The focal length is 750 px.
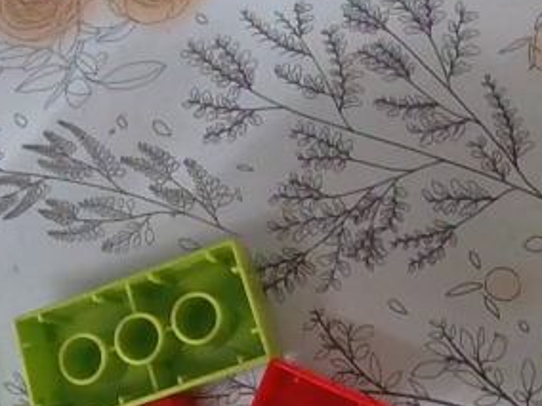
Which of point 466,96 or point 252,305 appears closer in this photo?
point 252,305

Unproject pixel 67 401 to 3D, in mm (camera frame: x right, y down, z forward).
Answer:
(-53, 52, 196)

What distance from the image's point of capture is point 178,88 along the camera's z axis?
227mm

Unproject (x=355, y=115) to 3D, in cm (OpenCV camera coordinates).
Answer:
(2.4, -2.5, 21.4)

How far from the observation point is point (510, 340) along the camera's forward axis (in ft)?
0.633

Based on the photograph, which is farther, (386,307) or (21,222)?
(21,222)

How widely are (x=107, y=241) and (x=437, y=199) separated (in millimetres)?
96

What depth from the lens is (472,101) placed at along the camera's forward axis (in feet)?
0.683

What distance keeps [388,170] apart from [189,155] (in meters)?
0.058

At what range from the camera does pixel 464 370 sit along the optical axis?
0.634 feet

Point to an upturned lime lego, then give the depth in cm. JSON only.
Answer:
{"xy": [142, 334], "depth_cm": 19.6}

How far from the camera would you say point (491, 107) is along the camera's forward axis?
20.7 centimetres

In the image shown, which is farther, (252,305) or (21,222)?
(21,222)

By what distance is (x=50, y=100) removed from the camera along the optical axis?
23.4cm

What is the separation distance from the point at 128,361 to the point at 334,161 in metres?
0.079

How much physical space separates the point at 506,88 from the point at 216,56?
0.280ft

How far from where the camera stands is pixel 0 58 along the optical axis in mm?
241

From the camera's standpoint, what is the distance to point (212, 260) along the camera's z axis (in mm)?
192
